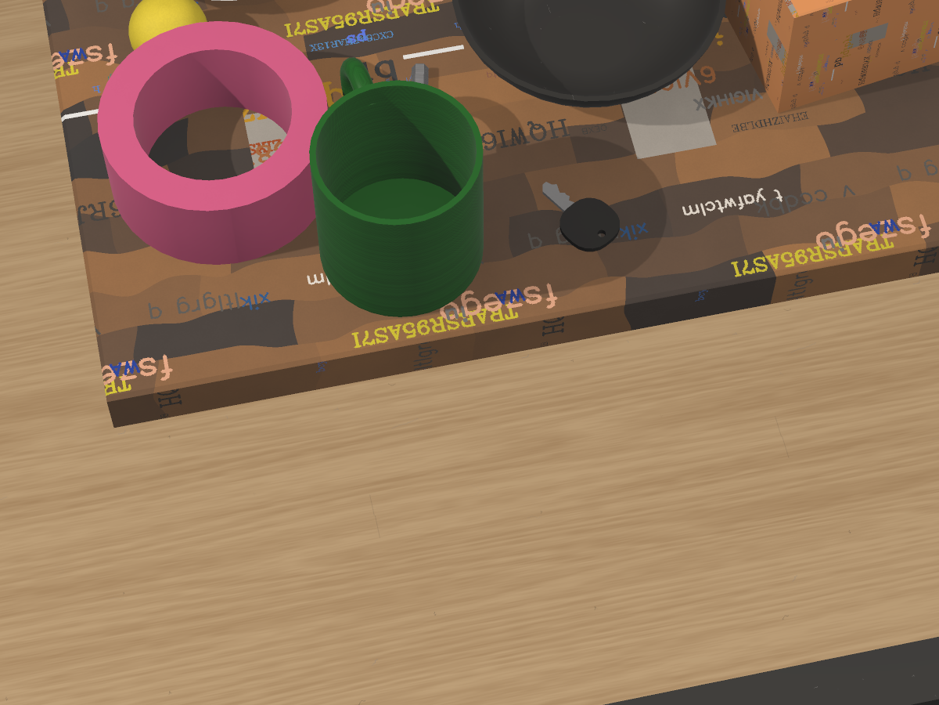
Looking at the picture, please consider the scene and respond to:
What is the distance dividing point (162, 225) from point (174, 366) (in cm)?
6.8

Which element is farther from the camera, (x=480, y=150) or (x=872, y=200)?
(x=872, y=200)

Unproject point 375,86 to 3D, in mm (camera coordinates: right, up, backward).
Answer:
(-44, 123, -1179)

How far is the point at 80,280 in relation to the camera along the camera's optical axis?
2285mm

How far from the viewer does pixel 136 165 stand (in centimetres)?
119.8

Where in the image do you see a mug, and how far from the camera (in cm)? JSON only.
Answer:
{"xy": [397, 177], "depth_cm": 124.5}

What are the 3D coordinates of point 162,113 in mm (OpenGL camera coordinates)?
(-152, 118, -1254)

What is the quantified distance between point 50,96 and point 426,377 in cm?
46.8

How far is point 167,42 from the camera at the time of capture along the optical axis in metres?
1.23

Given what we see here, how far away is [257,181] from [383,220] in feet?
0.27

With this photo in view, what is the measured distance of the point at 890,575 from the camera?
213.6 cm

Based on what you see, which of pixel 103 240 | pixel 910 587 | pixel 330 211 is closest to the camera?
pixel 330 211

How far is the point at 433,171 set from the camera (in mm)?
1234

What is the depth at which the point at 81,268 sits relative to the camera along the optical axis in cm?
229.2

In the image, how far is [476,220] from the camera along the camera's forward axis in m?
1.18

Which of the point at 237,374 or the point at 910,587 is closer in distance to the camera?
the point at 237,374

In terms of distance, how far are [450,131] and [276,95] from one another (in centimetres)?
10.1

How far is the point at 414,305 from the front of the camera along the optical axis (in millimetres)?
1203
